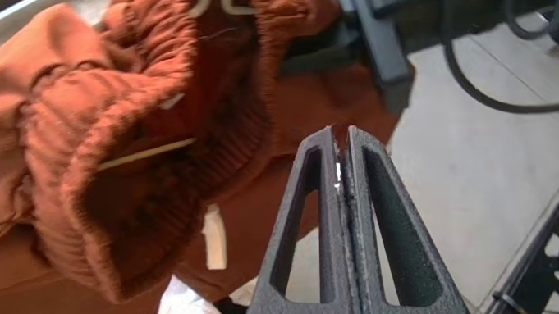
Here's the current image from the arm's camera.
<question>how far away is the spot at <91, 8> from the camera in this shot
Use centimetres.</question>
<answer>91.6</answer>
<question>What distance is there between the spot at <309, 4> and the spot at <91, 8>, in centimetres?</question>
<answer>75.6</answer>
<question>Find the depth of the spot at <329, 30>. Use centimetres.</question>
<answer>28.0</answer>
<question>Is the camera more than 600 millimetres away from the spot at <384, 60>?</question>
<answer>no</answer>
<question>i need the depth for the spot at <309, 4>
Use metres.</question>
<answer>0.262</answer>
